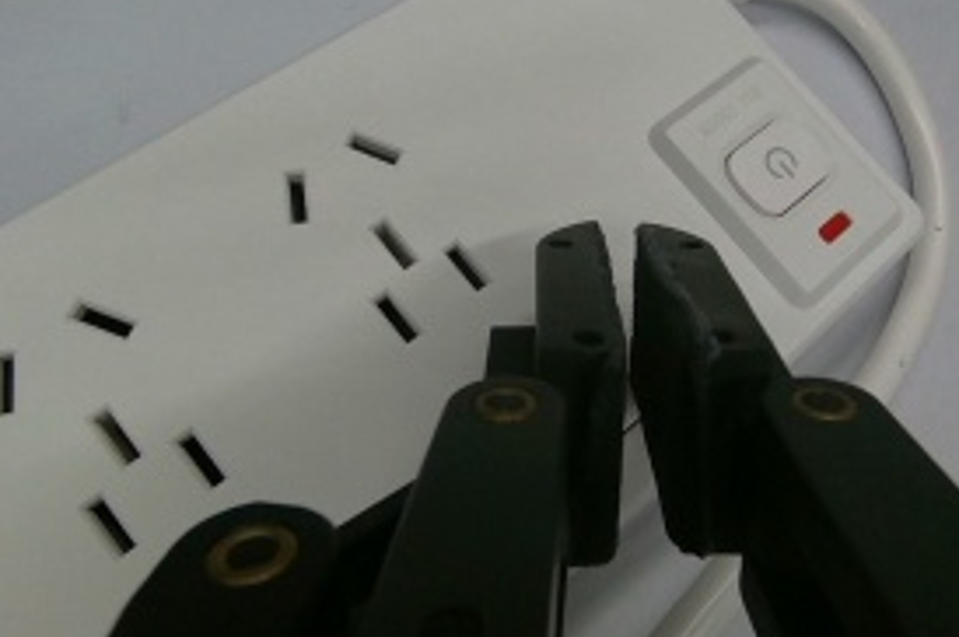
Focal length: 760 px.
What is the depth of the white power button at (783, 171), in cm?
11.8
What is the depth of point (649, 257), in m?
0.093
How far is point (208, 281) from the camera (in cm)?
10.5
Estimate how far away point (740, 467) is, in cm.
7.7
